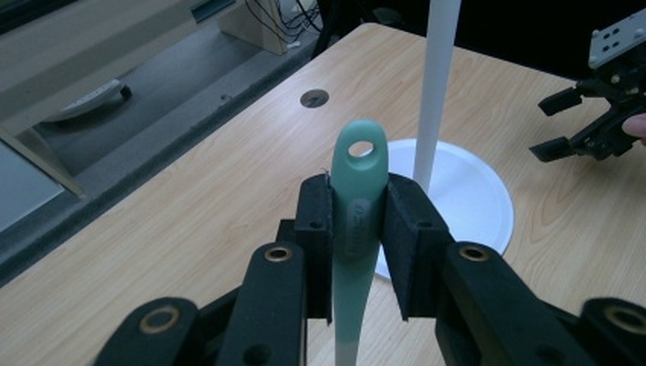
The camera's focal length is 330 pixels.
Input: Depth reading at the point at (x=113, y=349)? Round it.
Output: 5 cm
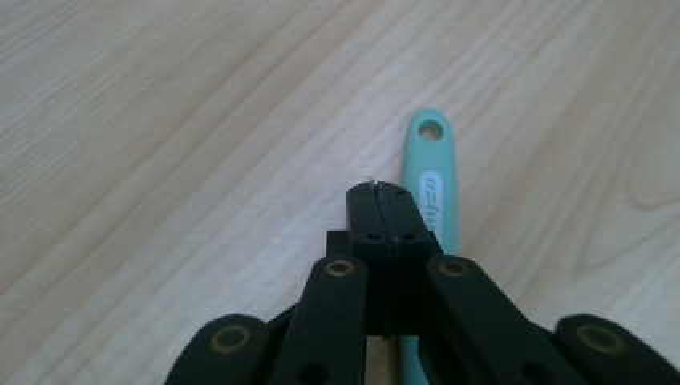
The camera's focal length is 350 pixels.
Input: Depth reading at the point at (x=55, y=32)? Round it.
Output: 13 cm
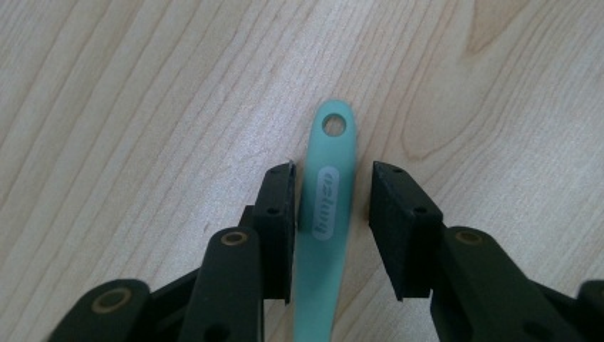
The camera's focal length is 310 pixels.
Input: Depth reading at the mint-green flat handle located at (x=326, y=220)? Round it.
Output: 10 cm
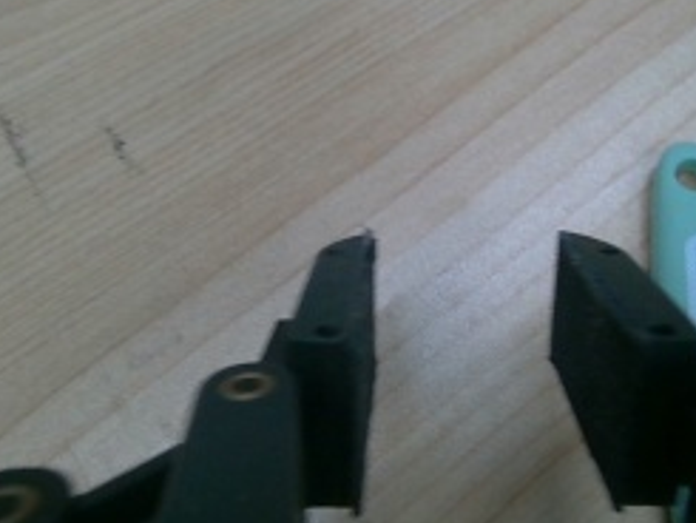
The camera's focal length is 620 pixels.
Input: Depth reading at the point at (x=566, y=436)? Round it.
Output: 12 cm
